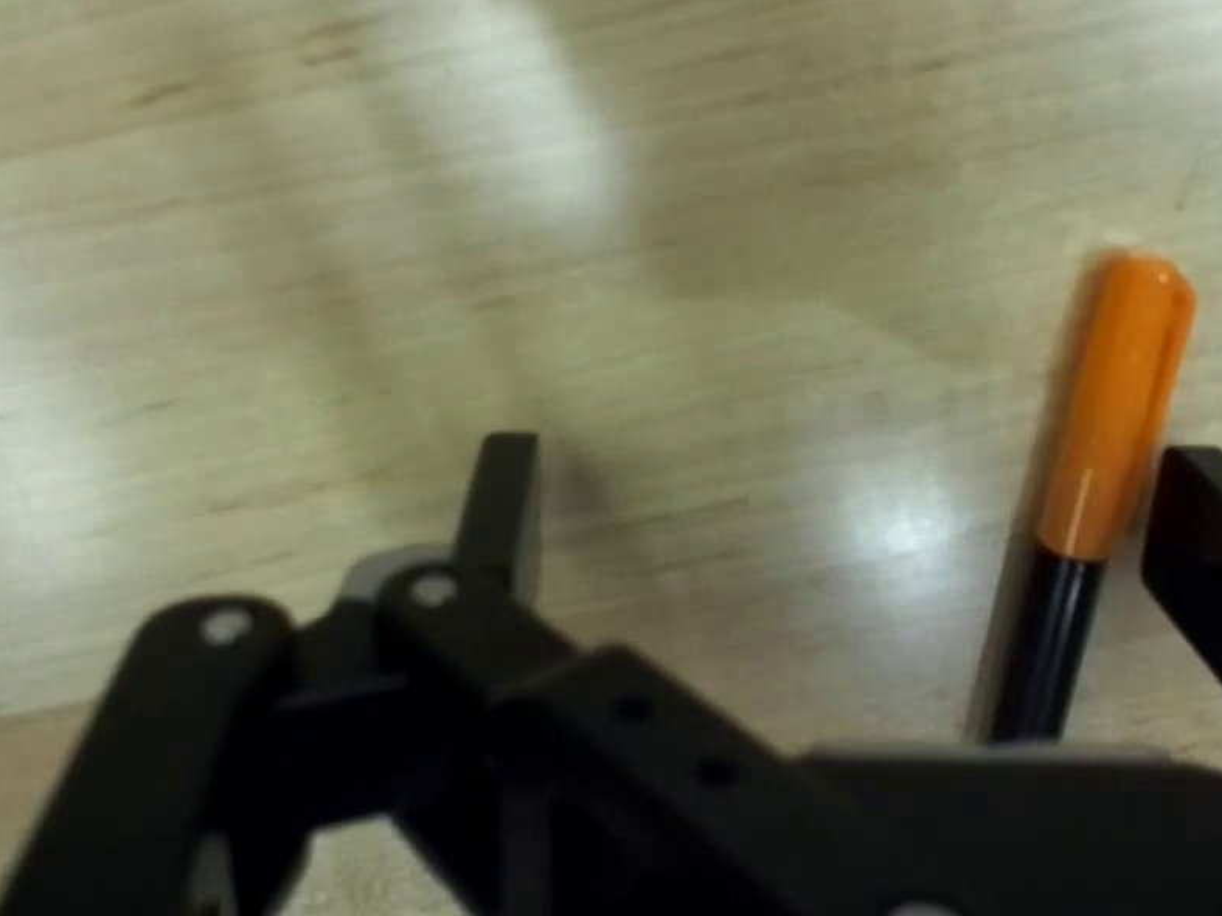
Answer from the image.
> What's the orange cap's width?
roughly 0.013m
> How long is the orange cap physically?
roughly 0.042m
